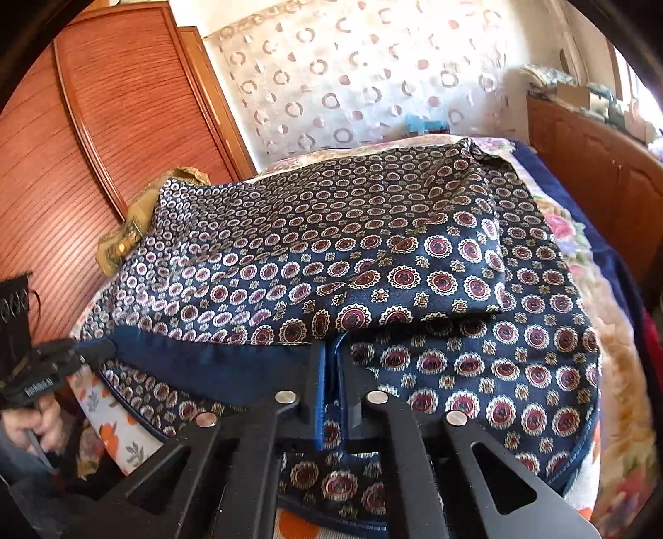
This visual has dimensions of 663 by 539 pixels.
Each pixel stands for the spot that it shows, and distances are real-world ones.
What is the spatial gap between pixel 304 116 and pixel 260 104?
16.21 inches

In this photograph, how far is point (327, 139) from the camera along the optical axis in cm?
190.2

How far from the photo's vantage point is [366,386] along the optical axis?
83 mm

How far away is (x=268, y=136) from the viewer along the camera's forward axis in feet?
6.512

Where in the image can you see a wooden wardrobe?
[103,124]

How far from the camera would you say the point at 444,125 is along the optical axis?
149.8 cm

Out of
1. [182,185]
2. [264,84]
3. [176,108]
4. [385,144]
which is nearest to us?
[182,185]

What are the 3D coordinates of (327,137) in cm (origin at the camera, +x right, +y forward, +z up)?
(-2.2, 189.2, 121.4)

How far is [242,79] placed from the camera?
159.8cm

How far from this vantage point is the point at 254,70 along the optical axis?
5.006 feet

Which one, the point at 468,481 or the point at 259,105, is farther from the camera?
the point at 259,105

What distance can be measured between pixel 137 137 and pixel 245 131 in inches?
58.64

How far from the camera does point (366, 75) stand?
1448 mm

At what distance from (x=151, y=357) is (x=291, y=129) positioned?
221.7cm

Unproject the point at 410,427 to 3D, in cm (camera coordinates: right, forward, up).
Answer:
(2.2, 6.1, -3.9)

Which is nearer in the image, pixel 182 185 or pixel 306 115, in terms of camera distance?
pixel 182 185

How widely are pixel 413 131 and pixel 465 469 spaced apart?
6.633 ft

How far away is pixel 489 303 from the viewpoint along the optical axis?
0.126 m
